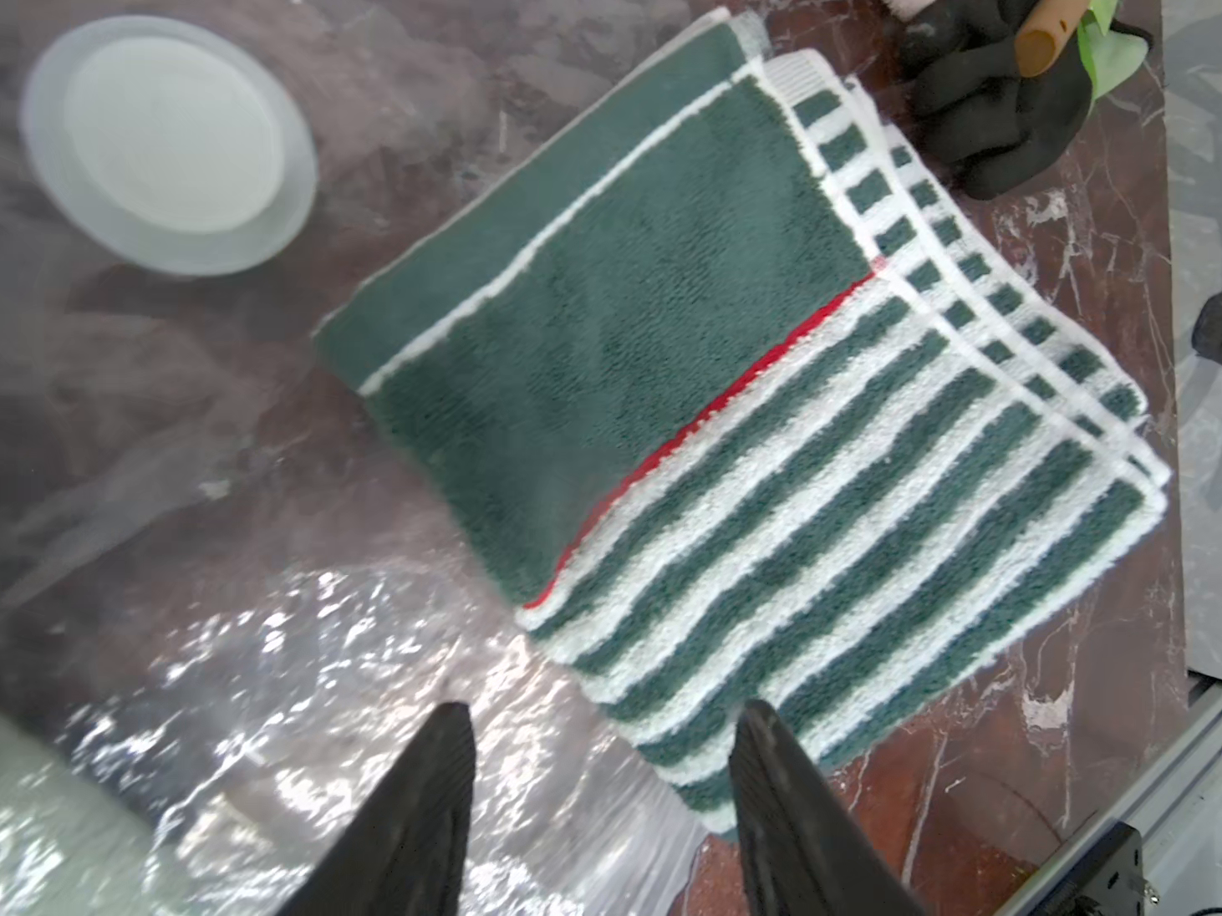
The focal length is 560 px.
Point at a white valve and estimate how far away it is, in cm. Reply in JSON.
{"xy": [169, 144], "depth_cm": 12.3}
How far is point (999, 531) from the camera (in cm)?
15.8
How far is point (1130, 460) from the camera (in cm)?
16.1
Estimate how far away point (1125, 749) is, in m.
0.399
